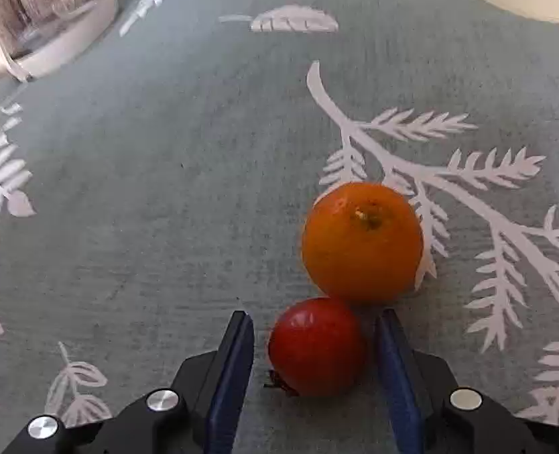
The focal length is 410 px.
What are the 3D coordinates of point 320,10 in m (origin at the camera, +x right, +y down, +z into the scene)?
(0.027, -0.155, 0.267)

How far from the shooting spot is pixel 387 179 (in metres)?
0.162

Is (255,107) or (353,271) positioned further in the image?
(255,107)

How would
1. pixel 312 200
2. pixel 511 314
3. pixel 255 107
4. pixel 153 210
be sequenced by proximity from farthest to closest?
pixel 255 107 → pixel 153 210 → pixel 312 200 → pixel 511 314

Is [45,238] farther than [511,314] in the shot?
Yes

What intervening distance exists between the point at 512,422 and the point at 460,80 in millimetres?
173

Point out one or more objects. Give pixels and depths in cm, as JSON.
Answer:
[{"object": "small red fruit", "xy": [318, 345], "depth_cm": 10.6}, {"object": "tabletop", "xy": [183, 149], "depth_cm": 21.1}, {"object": "orange", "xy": [362, 243], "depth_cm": 11.7}]

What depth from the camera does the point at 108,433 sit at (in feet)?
0.239

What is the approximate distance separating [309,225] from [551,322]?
3.40 inches

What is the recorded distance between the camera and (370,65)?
21.1 centimetres

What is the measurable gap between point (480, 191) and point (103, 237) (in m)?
0.172

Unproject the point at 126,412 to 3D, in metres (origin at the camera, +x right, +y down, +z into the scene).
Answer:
(-0.032, 0.038, 0.074)

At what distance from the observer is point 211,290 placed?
156 millimetres

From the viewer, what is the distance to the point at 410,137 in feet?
0.564

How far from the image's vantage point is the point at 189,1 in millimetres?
352

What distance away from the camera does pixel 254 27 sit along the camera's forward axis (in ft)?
0.897

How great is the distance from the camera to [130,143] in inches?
9.06

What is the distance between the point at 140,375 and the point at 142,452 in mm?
84
